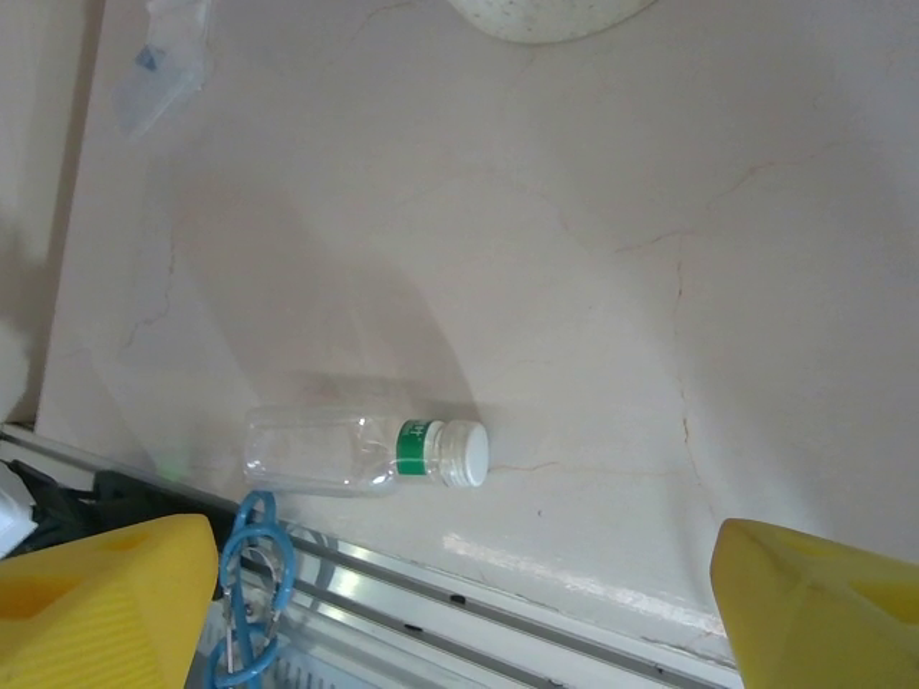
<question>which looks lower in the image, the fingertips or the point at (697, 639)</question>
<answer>The point at (697, 639).</answer>
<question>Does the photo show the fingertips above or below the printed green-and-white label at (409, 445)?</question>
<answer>Below.</answer>
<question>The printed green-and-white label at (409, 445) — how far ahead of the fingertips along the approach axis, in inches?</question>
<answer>Around 8.3 inches.</answer>
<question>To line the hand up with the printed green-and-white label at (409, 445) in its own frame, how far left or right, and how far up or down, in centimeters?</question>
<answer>3.2 centimeters to the left and 13.7 centimeters down.</answer>
